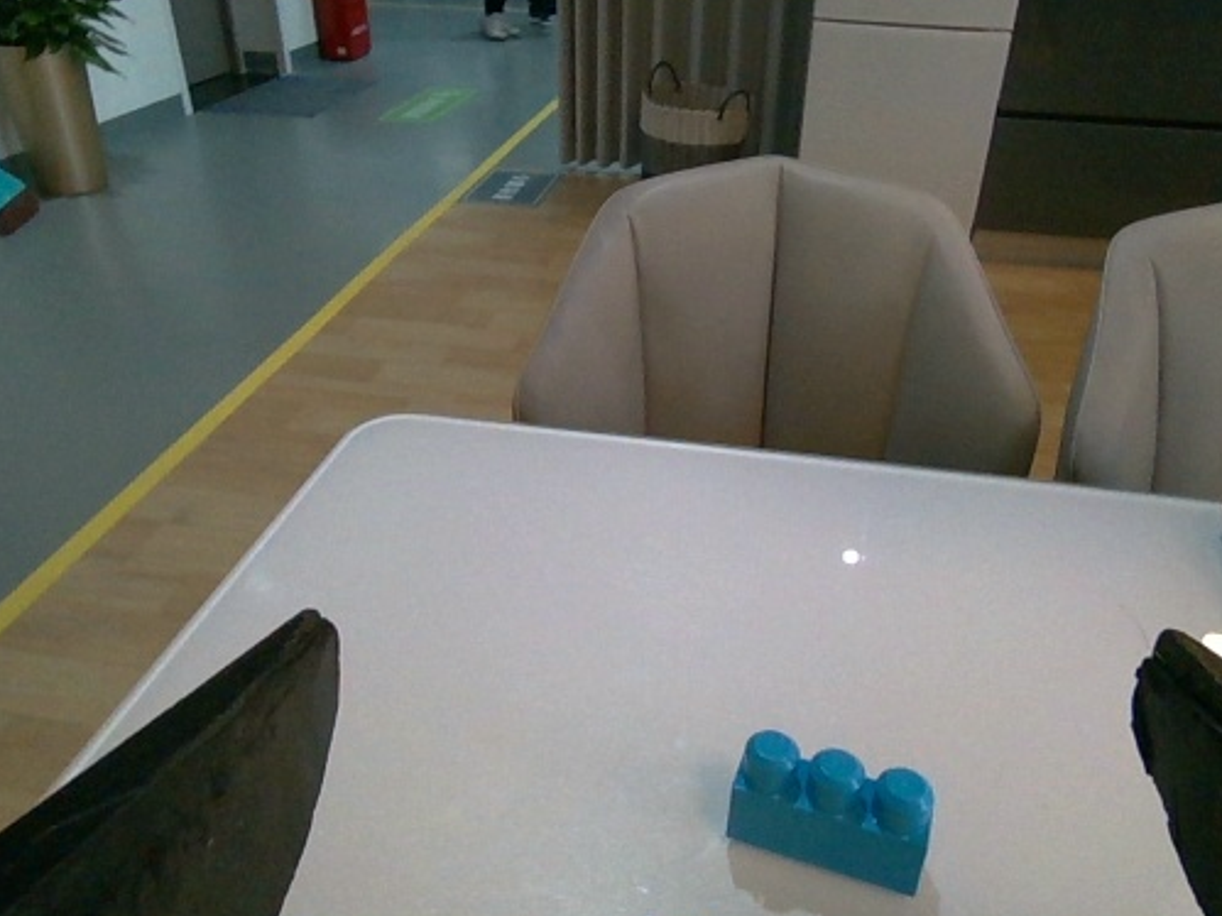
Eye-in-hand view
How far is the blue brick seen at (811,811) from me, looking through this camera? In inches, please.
17.8 in, roughly.

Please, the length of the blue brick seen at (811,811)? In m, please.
I make the blue brick seen at (811,811) about 0.089 m.

